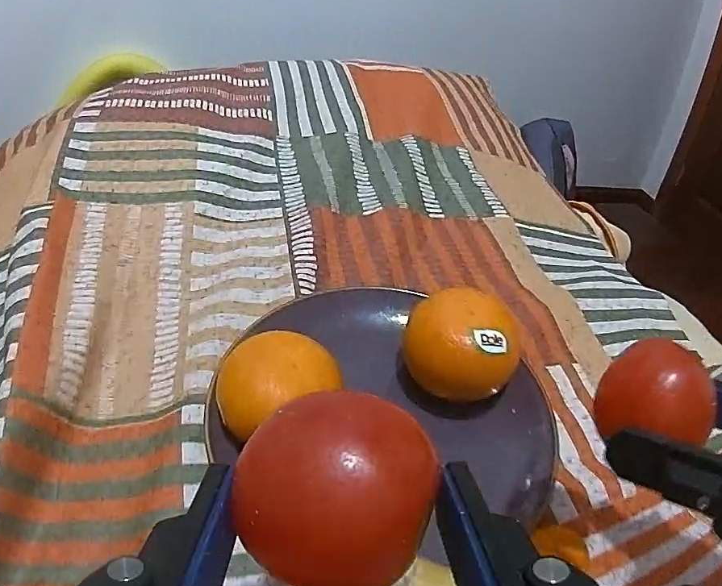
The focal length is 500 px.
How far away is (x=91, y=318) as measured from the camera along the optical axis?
28.1 centimetres

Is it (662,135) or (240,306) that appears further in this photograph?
(662,135)

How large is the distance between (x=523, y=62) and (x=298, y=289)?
4.723 feet

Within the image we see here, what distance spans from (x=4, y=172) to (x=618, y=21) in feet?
6.066

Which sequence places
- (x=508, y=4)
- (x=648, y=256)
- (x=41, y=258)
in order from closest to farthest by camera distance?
(x=41, y=258), (x=508, y=4), (x=648, y=256)

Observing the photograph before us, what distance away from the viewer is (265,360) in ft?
0.764

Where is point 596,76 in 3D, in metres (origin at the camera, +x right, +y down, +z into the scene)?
(0.858, -0.813, 1.549)

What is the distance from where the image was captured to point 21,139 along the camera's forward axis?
407 millimetres

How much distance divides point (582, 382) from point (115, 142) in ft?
1.395

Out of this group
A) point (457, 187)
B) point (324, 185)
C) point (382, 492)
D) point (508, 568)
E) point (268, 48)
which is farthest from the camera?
point (268, 48)

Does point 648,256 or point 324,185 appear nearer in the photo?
point 324,185

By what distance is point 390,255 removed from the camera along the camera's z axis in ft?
1.268

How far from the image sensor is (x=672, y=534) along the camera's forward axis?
0.749ft

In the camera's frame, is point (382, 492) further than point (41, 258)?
No

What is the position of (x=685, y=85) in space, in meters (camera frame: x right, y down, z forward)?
(1.402, -0.942, 1.684)

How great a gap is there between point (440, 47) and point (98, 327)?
1.322 metres

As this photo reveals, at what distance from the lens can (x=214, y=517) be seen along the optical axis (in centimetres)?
8.6

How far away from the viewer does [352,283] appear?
0.361 m

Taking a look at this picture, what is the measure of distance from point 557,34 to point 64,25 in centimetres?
142.9

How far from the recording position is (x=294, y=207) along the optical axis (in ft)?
1.360

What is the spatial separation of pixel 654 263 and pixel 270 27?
5.290ft

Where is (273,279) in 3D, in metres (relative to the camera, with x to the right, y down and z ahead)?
(-0.062, -0.010, 0.353)

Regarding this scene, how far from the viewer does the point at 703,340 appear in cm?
40.1
